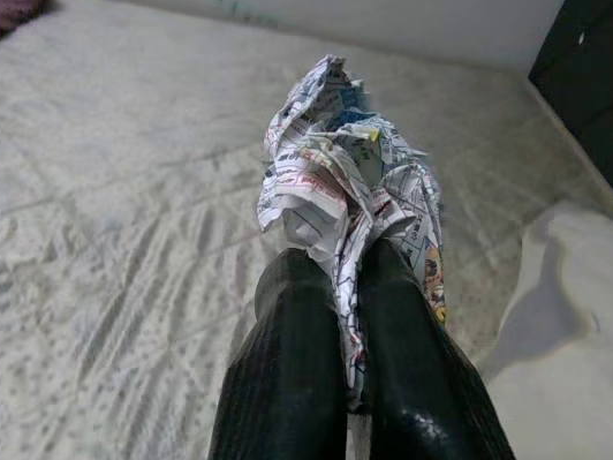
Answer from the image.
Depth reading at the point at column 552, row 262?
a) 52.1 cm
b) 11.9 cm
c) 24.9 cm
a) 52.1 cm
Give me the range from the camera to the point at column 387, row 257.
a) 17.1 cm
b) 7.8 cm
b) 7.8 cm
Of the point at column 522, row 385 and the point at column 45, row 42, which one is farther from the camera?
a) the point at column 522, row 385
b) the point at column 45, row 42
b) the point at column 45, row 42
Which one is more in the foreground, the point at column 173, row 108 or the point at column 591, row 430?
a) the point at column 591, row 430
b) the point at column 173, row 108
a) the point at column 591, row 430
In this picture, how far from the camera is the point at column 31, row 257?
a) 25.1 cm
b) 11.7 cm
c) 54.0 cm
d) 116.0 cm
c) 54.0 cm
